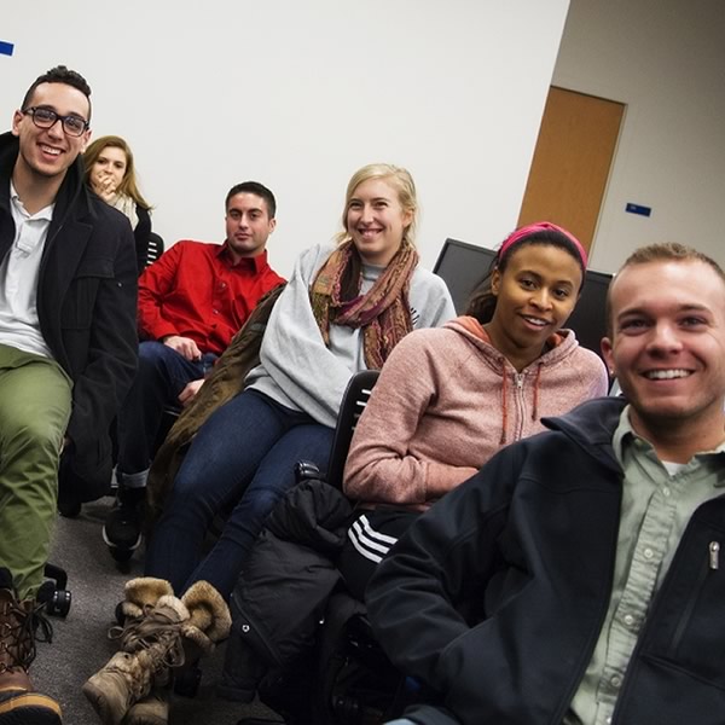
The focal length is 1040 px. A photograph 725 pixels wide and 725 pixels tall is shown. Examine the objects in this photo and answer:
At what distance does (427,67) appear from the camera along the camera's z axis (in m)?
5.00

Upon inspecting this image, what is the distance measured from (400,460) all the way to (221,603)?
59 centimetres

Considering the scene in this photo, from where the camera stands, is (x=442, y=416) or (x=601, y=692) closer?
(x=601, y=692)

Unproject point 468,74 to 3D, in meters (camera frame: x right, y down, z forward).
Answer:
(0.51, -1.40, 5.04)

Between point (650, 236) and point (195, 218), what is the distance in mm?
4208

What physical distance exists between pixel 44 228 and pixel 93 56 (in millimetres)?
2308

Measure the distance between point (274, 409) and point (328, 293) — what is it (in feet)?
1.18

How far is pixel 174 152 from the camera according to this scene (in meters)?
4.73

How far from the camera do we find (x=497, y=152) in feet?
16.9

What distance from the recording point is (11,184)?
99.6 inches

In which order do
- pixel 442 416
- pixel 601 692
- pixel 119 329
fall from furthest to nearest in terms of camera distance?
pixel 119 329
pixel 442 416
pixel 601 692

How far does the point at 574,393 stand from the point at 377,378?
418 mm

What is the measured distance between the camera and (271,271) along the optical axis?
3.96 metres

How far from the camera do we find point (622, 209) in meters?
7.73

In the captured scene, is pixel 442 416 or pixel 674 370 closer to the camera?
pixel 674 370

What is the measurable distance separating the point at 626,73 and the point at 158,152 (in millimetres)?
4124

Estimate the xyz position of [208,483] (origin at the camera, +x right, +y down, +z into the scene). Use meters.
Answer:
(-0.38, 0.30, 2.55)

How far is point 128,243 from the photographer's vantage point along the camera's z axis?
2.62m

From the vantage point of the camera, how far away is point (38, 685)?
226cm

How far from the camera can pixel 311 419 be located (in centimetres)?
275

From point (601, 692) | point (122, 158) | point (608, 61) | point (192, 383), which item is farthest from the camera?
point (608, 61)

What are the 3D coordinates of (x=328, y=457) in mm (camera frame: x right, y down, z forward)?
(-85, 235, 2574)

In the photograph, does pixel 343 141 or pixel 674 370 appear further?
pixel 343 141
